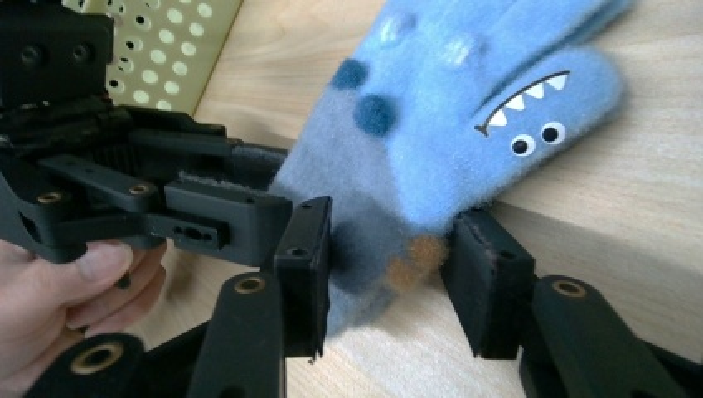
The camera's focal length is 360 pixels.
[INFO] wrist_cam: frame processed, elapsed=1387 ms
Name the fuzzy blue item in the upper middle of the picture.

a glove

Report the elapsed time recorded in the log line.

The elapsed time was 1387 ms.

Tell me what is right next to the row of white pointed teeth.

a pair of googly eyes

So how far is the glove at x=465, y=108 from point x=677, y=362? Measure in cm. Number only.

7.5

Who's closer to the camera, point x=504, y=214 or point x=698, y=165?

point x=698, y=165

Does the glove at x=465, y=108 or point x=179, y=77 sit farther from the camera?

point x=179, y=77

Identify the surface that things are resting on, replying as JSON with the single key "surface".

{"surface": "light wood-grain tabletop"}

